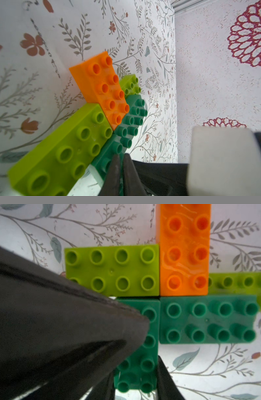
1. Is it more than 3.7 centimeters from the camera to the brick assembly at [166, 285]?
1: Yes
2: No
1
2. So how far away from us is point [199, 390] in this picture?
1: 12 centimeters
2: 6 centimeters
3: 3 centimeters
1
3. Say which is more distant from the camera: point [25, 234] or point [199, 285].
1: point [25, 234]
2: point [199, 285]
1
